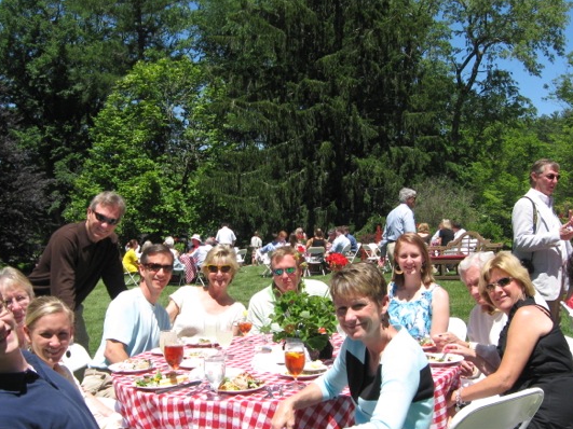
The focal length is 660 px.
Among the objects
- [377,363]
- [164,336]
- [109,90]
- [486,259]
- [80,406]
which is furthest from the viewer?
[109,90]

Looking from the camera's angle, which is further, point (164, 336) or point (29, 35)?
point (29, 35)

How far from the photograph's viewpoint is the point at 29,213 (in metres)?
21.4

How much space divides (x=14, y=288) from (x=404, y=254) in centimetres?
261

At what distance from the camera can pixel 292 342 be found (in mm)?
3252

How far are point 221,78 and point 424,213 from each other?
1193 centimetres

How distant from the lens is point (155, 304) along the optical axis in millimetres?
4569

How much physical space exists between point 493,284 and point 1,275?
115 inches

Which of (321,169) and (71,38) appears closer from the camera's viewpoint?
(321,169)

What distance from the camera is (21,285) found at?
396 centimetres

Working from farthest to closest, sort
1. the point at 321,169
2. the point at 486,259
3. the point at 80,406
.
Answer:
the point at 321,169 > the point at 486,259 > the point at 80,406

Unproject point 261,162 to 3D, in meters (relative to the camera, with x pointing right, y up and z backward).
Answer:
(-1.09, 2.28, -28.94)

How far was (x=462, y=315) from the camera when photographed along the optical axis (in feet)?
34.2

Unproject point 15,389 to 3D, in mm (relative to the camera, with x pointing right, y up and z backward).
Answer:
(-809, -524, -1944)

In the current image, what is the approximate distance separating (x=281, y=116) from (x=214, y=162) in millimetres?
5177

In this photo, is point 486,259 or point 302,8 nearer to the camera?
point 486,259

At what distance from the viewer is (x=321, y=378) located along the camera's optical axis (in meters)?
2.87

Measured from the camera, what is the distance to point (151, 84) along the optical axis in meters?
32.3

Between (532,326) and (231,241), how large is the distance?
20.2m

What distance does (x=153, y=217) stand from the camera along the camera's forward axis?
30801mm

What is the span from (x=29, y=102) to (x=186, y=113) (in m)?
10.1

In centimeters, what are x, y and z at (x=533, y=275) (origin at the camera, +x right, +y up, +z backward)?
(220, -55, -603)

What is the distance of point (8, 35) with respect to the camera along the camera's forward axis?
3618cm
